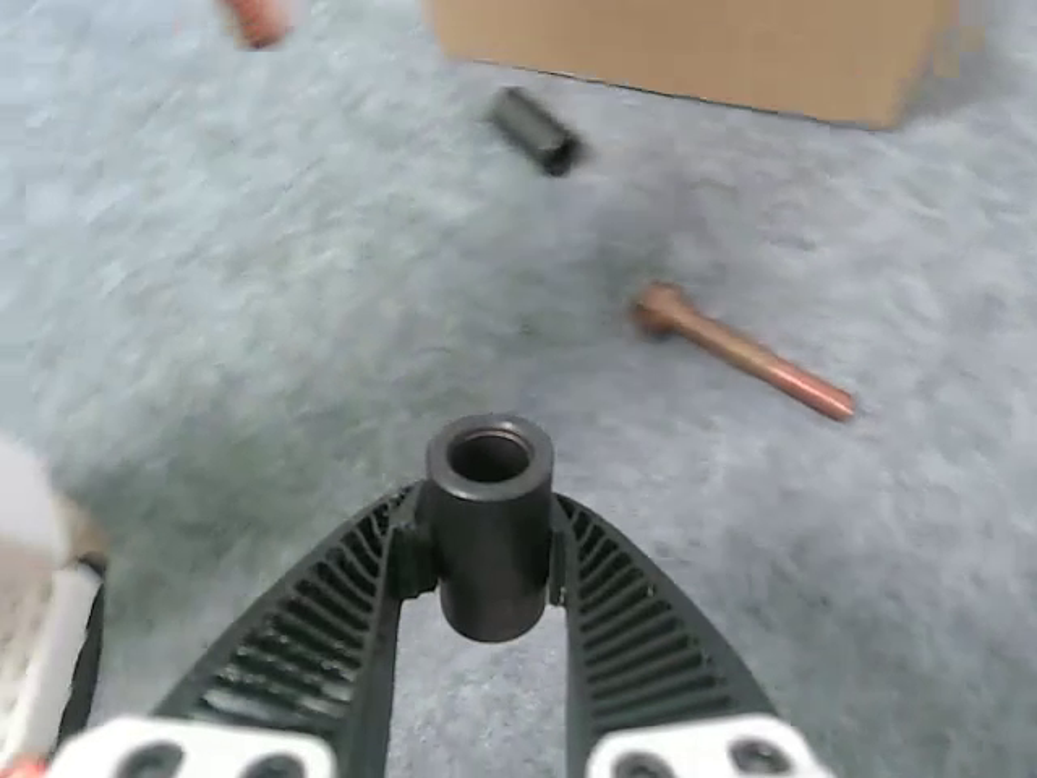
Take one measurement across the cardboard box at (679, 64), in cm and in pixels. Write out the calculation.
Actual size ≈ 17.9 cm
Edge pixels: (503, 64), (953, 64)
Size in the image = 953 - 503 = 450 px
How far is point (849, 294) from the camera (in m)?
0.252
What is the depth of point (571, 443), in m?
0.241
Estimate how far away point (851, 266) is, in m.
0.256
